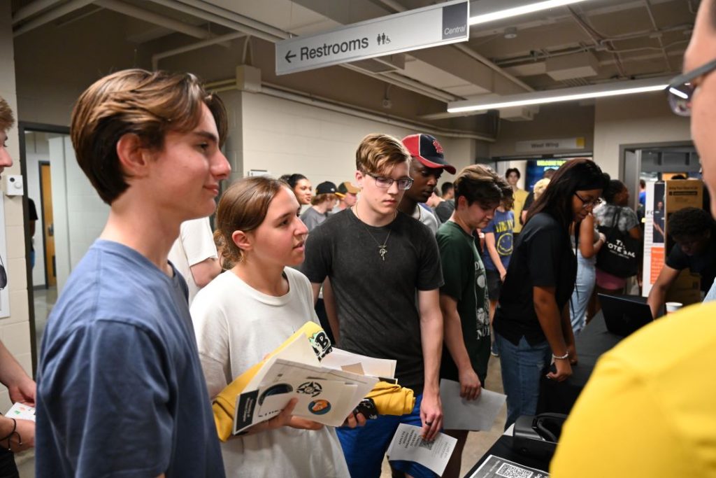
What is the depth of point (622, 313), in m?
2.39
